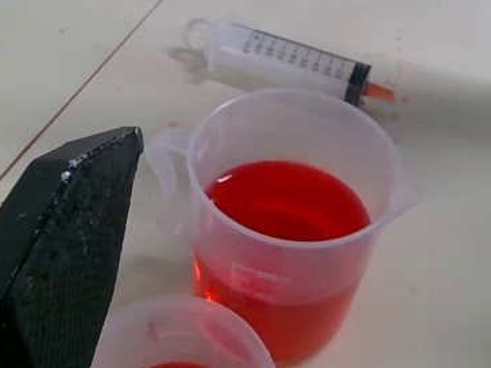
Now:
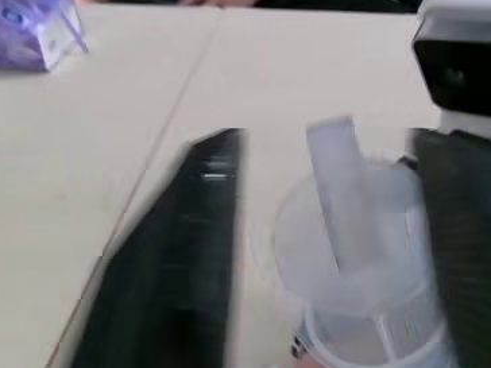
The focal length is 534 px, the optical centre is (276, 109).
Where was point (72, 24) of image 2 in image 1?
out of view
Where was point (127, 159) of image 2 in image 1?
[126, 15]
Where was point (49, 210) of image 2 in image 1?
[49, 40]
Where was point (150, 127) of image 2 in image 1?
out of view
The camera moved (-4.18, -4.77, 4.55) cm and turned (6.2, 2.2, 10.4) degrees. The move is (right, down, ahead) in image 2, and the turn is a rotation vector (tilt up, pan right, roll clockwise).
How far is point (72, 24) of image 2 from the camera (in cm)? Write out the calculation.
Match in image 1: out of view, so can't triangulate
Depth by eye ~ 59.6 cm
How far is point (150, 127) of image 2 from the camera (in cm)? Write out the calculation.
Match in image 1: out of view, so can't triangulate
Depth by eye ~ 47.4 cm
